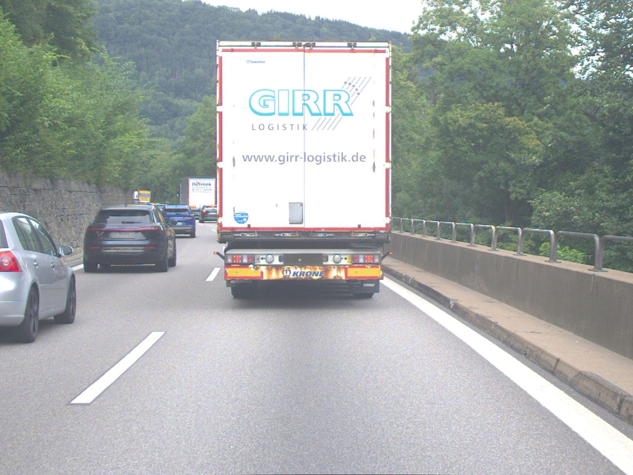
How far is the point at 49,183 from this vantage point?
3732 cm

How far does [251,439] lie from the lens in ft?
29.6

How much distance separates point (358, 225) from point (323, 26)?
284 cm

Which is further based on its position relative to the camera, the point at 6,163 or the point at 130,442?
the point at 6,163

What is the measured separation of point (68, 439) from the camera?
8948 mm

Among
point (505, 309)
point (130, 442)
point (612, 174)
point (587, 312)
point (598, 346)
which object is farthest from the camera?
point (612, 174)

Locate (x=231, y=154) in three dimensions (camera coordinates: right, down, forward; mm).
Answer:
(-1199, -1160, 19164)

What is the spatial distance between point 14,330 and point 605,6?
2586 cm

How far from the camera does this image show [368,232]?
19169 millimetres

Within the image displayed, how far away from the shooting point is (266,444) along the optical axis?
8.78 meters

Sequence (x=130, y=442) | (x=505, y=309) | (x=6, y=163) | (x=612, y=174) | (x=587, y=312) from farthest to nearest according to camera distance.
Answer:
(x=612, y=174), (x=6, y=163), (x=505, y=309), (x=587, y=312), (x=130, y=442)

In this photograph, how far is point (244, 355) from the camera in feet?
46.5

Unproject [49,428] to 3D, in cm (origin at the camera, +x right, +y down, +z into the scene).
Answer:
(-184, 131, 940)

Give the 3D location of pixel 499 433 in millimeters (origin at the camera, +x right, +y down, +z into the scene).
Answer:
(1249, 1330, 9272)

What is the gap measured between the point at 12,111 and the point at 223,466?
85.7ft

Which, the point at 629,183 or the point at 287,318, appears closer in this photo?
the point at 287,318

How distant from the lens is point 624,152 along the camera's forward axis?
119 feet

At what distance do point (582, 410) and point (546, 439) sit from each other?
4.53 feet

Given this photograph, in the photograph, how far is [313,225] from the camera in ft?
63.1

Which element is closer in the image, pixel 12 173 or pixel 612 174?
pixel 12 173

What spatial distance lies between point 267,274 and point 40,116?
17246mm

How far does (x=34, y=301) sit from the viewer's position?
14.5 metres

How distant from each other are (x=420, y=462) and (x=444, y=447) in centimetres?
52
